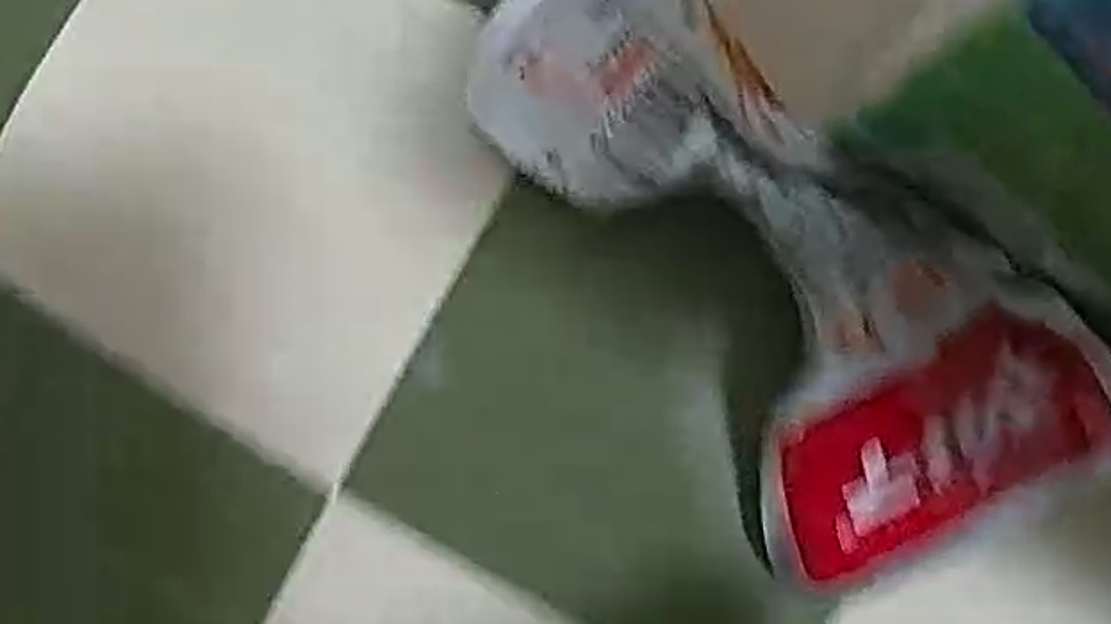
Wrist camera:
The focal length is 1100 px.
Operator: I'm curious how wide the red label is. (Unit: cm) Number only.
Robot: 2.4
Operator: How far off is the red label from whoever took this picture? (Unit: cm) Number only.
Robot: 15.6
